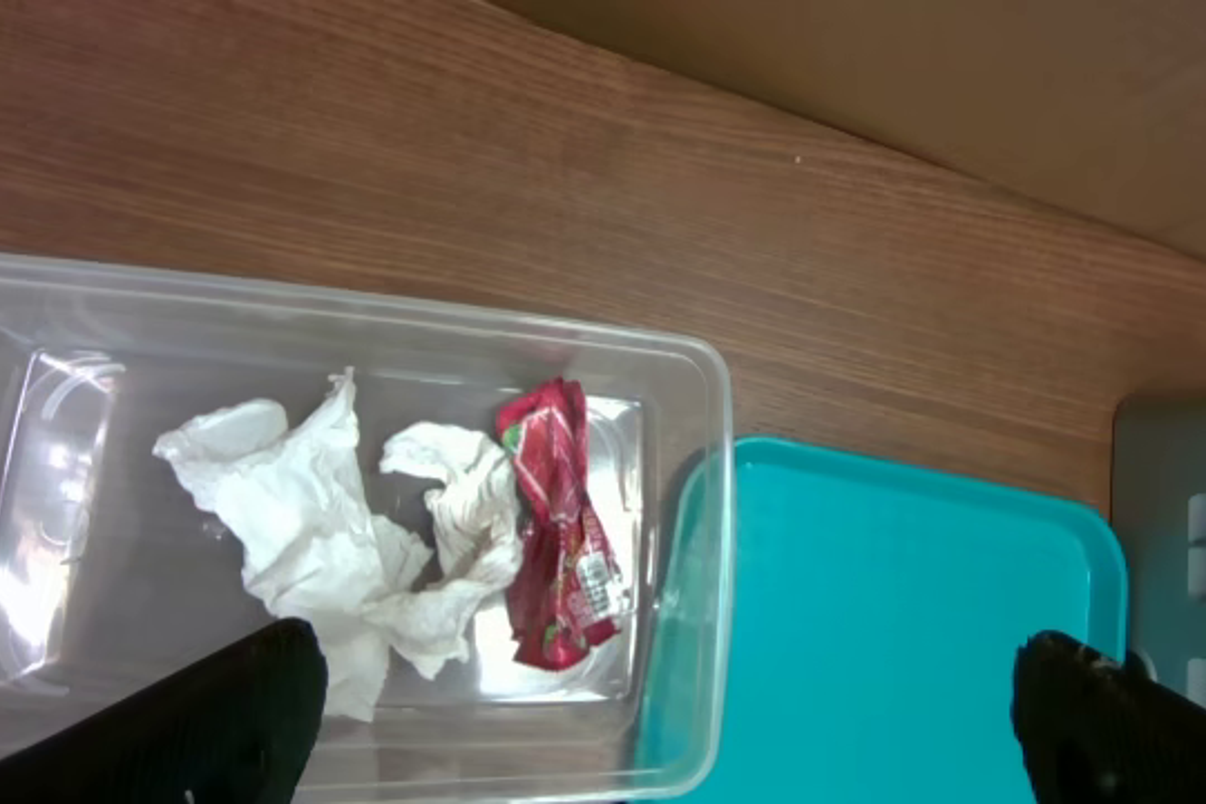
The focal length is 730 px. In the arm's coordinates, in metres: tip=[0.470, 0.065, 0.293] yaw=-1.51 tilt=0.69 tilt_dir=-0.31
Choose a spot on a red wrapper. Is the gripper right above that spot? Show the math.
Red wrapper: at (563, 595)
Where the gripper would land: (514, 567)
Error right in the image ≈ 0.023 m
Error up in the image ≈ -0.013 m
Image right, in the arm's axes = (cos(yaw), sin(yaw)) = (cos(-1.51), sin(-1.51)) = (0.061, -0.998)
Image up, in the arm's axes = (-sin(yaw), cos(yaw)) = (0.998, 0.061)
Move = error right × image right + error up × image up = 0.023 × (0.061, -0.998) + (-0.013) × (0.998, 0.061) = (-0.012, -0.024) m
Goal = tip + move = (0.470, 0.065) + (-0.012, -0.024) = (0.458, 0.041) m
Length of the move = √((-0.012)² + (-0.024)²) = 0.027 m
Lined up (within 0.02 m)? 0.027 ≥ 0.02, so no
